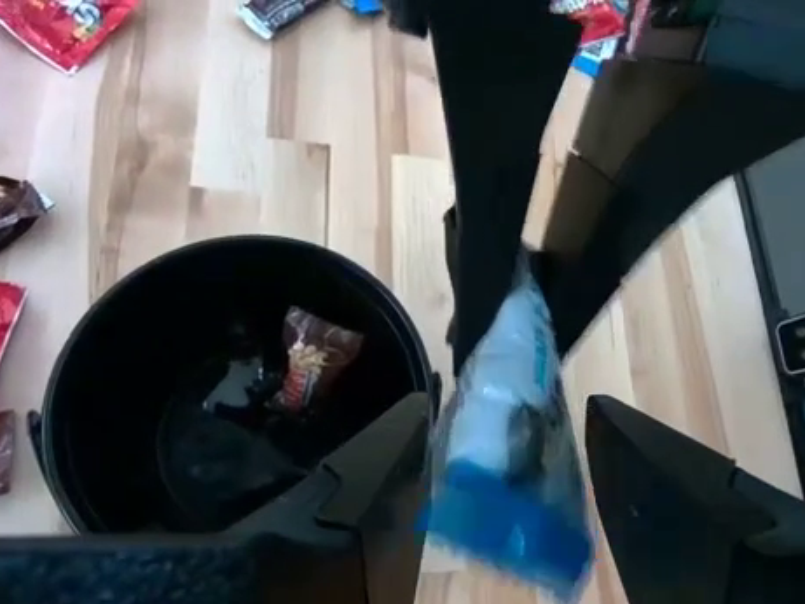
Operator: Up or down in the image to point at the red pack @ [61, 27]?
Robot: up
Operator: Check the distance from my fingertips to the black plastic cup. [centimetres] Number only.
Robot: 20.3
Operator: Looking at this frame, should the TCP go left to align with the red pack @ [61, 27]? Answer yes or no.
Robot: yes
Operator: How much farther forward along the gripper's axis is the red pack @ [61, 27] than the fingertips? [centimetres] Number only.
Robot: 30.0
